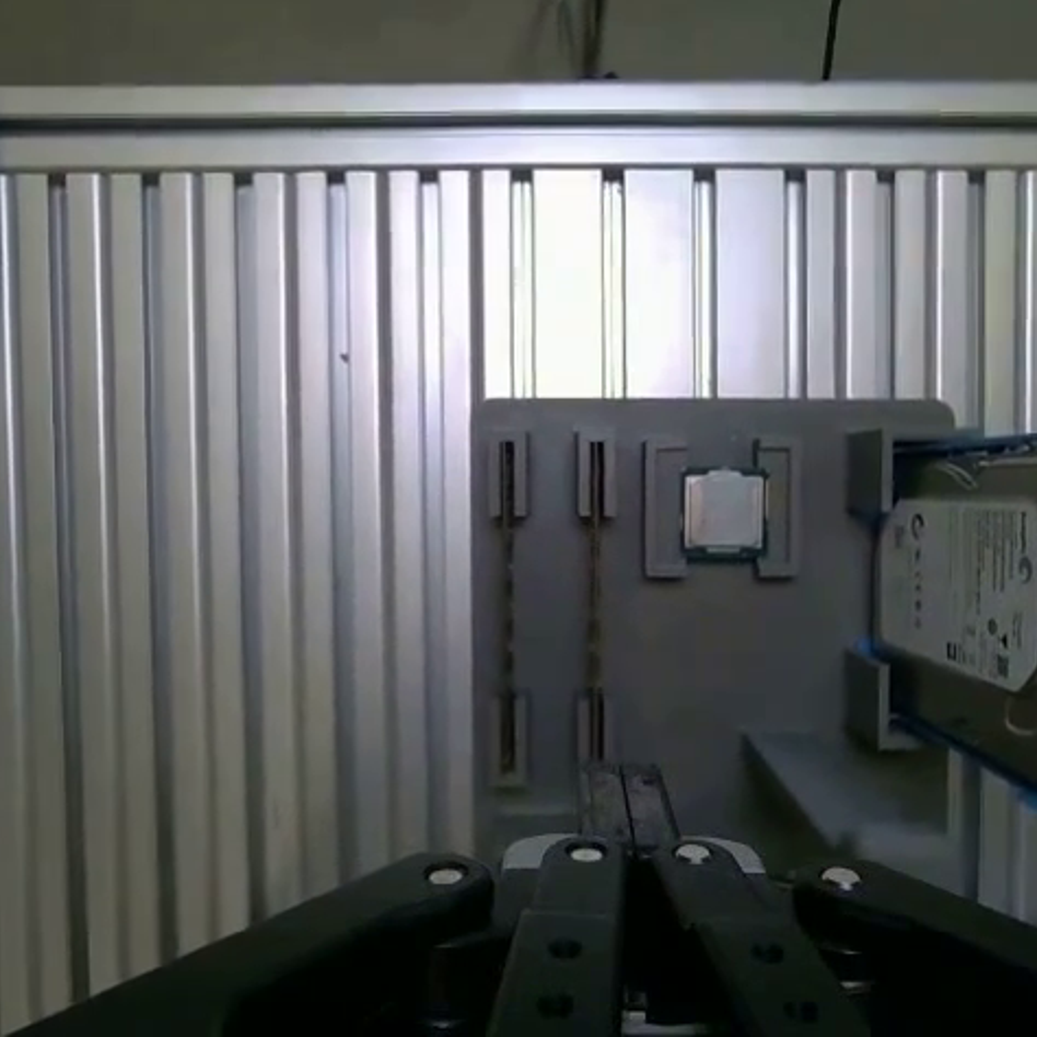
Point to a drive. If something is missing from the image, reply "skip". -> (1005,622)
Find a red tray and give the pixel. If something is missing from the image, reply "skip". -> skip
